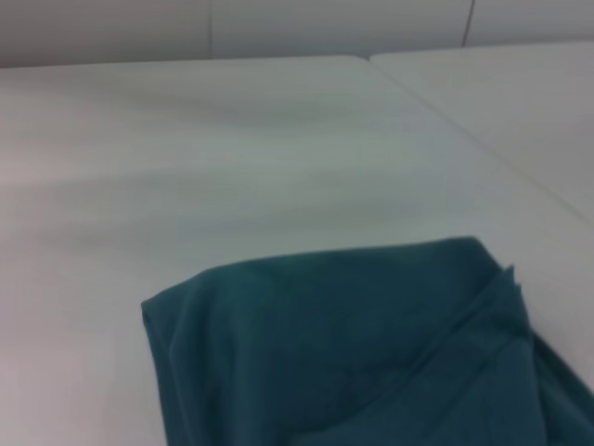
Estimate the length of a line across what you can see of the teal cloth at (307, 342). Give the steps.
True size ≈ 22.6 cm
Edges: (149, 342), (543, 342)
Size in the image = 543 - 149 = 394 px
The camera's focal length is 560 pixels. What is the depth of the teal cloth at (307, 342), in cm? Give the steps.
Distance from the camera = focal length · true size / size in the image = 560 · 22.6 / 394 = 32.1 cm
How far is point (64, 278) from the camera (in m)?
0.375
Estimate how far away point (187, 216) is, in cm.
44.9
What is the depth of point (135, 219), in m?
0.438
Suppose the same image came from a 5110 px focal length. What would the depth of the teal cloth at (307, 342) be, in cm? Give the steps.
Distance from the camera = focal length · true size / size in the image = 5110 · 22.6 / 394 = 293.1 cm
